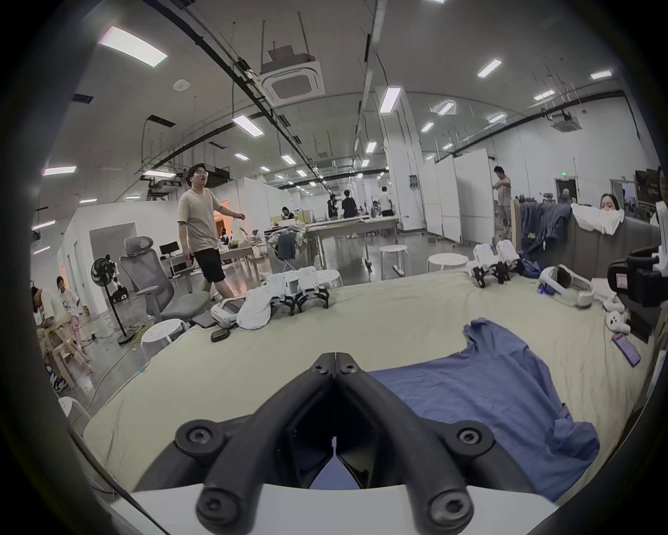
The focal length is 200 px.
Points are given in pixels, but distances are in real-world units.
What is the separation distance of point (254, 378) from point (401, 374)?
0.39 m

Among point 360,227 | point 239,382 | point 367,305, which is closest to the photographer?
point 239,382

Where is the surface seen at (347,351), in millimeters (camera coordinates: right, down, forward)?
(39, 246, 548)

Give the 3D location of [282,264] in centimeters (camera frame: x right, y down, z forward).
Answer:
(-68.6, -4.3, 255.4)

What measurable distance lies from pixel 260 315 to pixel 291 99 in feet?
12.66

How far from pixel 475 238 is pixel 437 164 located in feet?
6.25

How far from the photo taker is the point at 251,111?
367.2 centimetres

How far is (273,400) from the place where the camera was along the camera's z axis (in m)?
0.07

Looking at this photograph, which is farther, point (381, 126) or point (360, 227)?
point (381, 126)

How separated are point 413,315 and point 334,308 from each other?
0.34m

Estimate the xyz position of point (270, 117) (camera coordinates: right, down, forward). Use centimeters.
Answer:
(-153.3, -357.4, 365.8)

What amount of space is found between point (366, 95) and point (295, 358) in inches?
239.69

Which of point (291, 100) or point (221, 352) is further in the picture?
point (291, 100)

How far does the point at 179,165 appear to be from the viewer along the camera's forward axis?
485.1cm

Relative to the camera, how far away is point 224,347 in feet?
2.10

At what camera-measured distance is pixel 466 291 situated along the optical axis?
742 millimetres

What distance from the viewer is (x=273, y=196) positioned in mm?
6948

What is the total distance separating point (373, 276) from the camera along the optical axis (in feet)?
9.12

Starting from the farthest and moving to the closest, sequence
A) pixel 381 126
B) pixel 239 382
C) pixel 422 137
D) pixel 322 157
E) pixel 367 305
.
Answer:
1. pixel 322 157
2. pixel 422 137
3. pixel 381 126
4. pixel 367 305
5. pixel 239 382

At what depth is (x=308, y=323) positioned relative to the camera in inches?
29.69

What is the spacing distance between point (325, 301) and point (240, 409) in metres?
0.64

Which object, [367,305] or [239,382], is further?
[367,305]

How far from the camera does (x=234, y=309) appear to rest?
82.6cm
